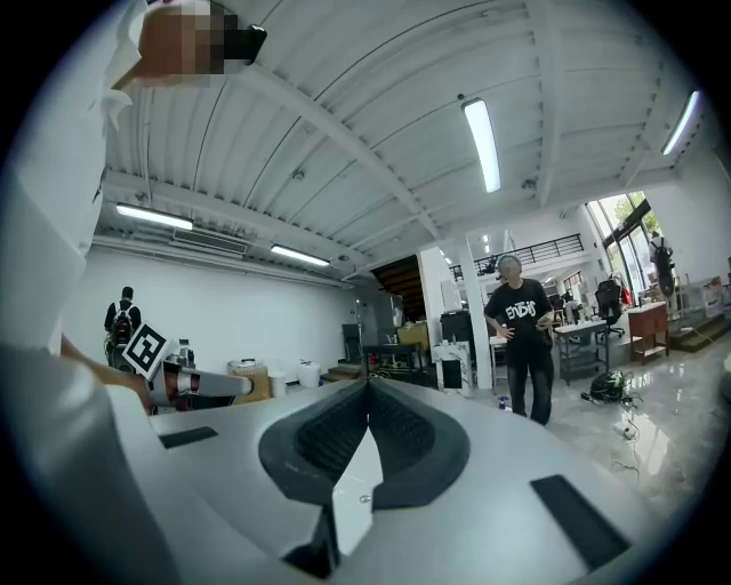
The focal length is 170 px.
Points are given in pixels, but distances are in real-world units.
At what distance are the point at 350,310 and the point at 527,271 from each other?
7.63 metres

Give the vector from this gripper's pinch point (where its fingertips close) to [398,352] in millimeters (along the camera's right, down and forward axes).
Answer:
(483, 954, 2766)

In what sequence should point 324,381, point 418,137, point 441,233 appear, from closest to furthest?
point 418,137, point 441,233, point 324,381

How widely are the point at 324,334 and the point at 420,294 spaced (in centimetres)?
288.1

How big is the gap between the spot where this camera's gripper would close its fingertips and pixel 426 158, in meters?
2.30

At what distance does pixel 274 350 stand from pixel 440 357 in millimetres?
3290

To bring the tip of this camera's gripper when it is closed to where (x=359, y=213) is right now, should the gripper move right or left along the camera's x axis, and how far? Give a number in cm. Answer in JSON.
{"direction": "left", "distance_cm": 16.7}

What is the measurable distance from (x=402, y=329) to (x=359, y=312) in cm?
242.7

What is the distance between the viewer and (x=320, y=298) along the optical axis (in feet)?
15.26

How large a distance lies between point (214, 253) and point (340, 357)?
12.984ft

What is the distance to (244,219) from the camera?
1.95m

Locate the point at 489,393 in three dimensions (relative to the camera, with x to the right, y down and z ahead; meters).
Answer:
(1.784, 1.494, 2.079)

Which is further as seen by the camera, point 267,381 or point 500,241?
point 500,241

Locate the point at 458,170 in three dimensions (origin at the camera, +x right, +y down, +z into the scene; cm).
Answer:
(111.2, -155.8, 176.9)

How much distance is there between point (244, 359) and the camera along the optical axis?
2841 mm

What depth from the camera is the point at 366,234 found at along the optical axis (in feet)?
10.41

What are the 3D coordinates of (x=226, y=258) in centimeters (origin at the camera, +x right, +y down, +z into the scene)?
(-262.9, -64.7, 259.6)

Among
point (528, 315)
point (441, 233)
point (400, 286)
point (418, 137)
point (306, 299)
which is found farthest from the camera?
point (400, 286)

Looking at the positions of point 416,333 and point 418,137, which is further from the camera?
point 416,333

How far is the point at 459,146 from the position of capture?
4.680ft

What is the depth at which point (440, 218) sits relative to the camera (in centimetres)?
281.0

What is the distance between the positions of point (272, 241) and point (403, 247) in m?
2.59

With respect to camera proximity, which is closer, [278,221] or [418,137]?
[418,137]

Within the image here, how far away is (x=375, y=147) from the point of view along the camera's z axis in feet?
4.87

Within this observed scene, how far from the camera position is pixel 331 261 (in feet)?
12.79

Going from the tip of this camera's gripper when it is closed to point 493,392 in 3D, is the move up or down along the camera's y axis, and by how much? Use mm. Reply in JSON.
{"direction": "down", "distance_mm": 1426}

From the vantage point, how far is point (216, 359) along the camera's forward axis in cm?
242.7
